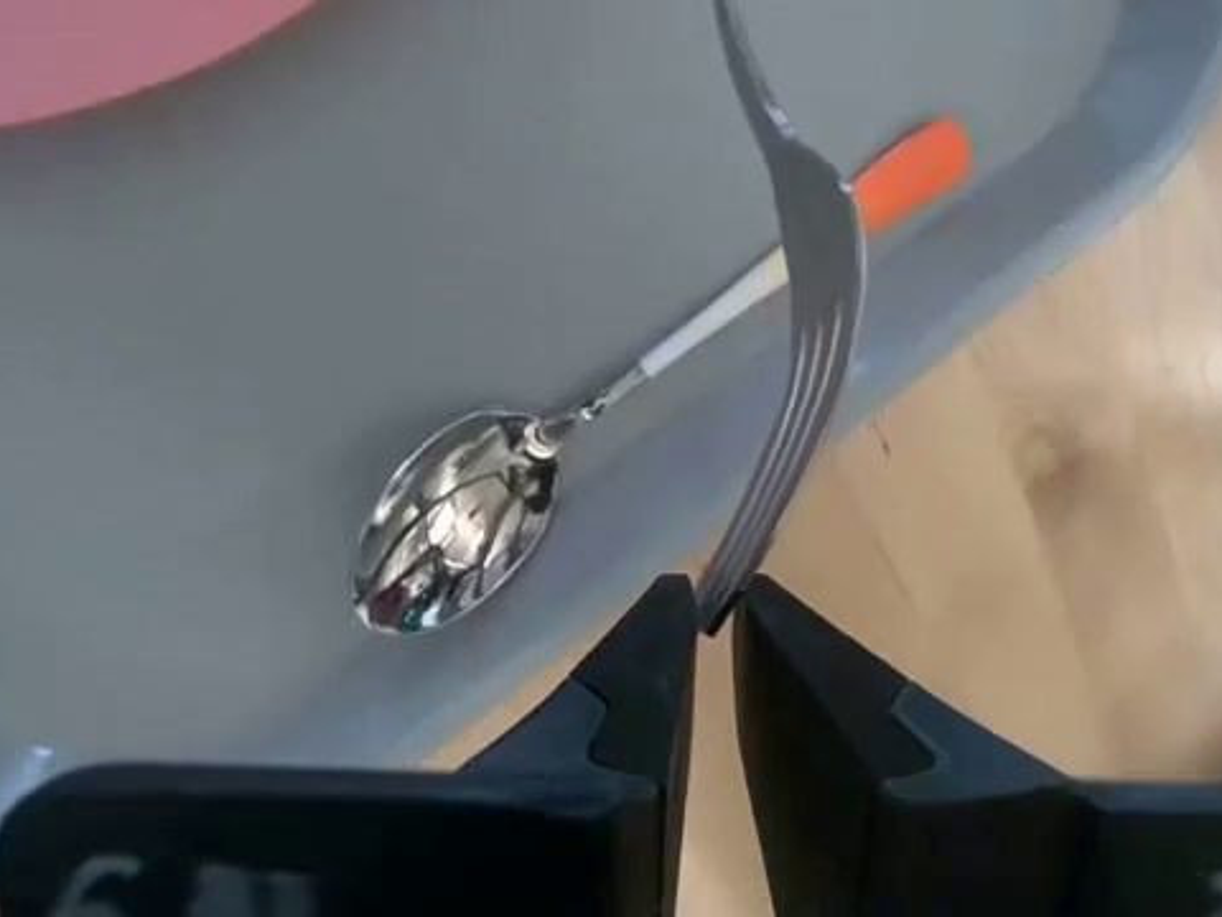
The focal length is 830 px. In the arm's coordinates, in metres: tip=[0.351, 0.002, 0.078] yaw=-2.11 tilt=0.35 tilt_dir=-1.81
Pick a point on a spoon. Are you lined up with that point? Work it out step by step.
Spoon: pixel (462, 523)
Going straight down, the gripper lands at: (562, 470)
Offset right in the picture ≈ -0.023 m
Offset up in the picture ≈ -0.008 m
Picture right, in the arm's axes = (cos(yaw), sin(yaw)) = (cos(-2.11), sin(-2.11)) = (-0.513, -0.858)
Picture up, in the arm's axes = (-sin(yaw), cos(yaw)) = (0.858, -0.513)
Move = offset right × picture right + offset up × picture up = -0.023 × (-0.513, -0.858) + (-0.008) × (0.858, -0.513) = (0.005, 0.024) m
Goal = tip + move = (0.351, 0.002) + (0.005, 0.024) = (0.356, 0.026) m
Length of the move = √(0.005² + 0.024²) = 0.025 m
Lined up (within 0.02 m)? 0.025 ≥ 0.02, so no
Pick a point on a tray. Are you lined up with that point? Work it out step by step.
Tray: pixel (118, 383)
Going straight down, the gripper lands at: (562, 470)
Offset right in the picture ≈ -0.083 m
Offset up in the picture ≈ 0.024 m
Picture right, in the arm's axes = (cos(yaw), sin(yaw)) = (cos(-2.11), sin(-2.11)) = (-0.513, -0.858)
Picture up, in the arm's axes = (-sin(yaw), cos(yaw)) = (0.858, -0.513)
Move = offset right × picture right + offset up × picture up = -0.083 × (-0.513, -0.858) + 0.024 × (0.858, -0.513) = (0.063, 0.059) m
Goal = tip + move = (0.351, 0.002) + (0.063, 0.059) = (0.414, 0.061) m
Length of the move = √(0.063² + 0.059²) = 0.086 m
Lined up (within 0.02 m)? 0.086 ≥ 0.02, so no
